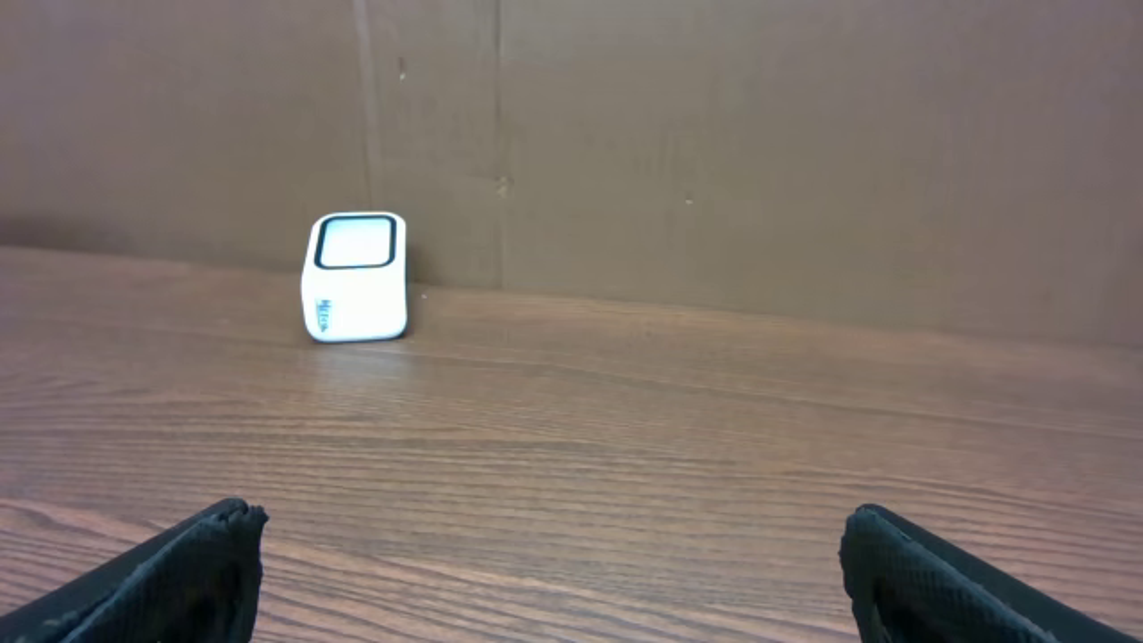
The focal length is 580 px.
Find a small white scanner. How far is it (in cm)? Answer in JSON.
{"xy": [354, 309], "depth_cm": 51.5}
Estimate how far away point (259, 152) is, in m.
0.638
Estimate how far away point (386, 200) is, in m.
0.635
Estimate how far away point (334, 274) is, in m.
0.514
